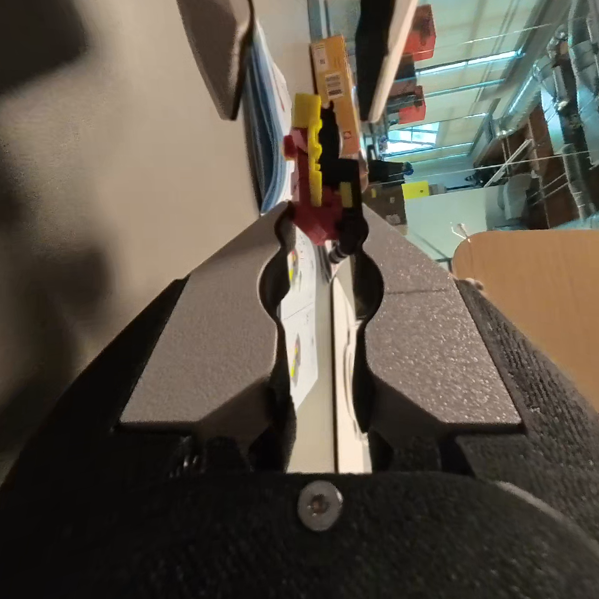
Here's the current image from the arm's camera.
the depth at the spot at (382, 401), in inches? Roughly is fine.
Estimated at 3 inches.
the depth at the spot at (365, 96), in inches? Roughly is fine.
Estimated at 5 inches.
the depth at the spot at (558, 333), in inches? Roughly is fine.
Estimated at 17 inches.
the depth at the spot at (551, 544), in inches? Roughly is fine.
Estimated at 2 inches.
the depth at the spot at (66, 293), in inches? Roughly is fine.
Estimated at 4 inches.
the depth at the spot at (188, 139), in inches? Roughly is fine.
Estimated at 6 inches.
